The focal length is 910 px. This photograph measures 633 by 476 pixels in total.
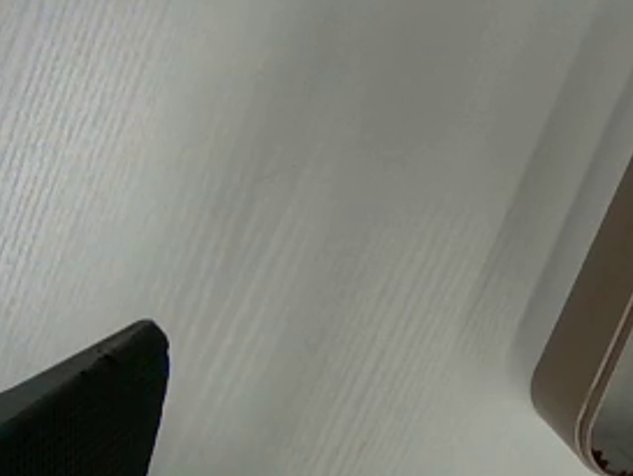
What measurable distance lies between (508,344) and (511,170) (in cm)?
8.1

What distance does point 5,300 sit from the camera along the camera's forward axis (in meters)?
0.383

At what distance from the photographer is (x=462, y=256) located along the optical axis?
0.403 m

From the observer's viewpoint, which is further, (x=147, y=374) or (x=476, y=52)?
(x=476, y=52)

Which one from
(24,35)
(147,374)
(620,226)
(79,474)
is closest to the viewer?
(79,474)

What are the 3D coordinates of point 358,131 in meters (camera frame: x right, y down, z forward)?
(0.018, -0.045, 0.386)

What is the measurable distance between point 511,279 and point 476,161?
57 millimetres

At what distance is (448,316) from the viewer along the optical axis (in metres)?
0.408

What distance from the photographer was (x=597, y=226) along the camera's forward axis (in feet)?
1.337

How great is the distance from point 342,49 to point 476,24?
59 mm

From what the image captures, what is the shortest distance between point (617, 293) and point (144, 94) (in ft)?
0.690

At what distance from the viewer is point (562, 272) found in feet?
1.346

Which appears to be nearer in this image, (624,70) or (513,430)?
(624,70)

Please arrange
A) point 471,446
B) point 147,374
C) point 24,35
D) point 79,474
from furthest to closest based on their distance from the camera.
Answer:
point 471,446 → point 24,35 → point 147,374 → point 79,474

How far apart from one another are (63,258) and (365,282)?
12.4cm

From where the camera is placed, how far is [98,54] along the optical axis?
368 mm

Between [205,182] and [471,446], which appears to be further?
[471,446]

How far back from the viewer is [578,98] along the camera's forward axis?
395 millimetres

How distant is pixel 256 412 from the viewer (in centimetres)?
40.6

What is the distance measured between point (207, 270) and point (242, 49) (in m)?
0.092

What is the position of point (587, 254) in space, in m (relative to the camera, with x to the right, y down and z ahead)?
(0.125, 0.007, 0.409)

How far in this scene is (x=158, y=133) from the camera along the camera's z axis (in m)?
0.377

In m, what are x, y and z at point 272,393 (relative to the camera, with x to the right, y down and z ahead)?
(-0.018, 0.067, 0.405)
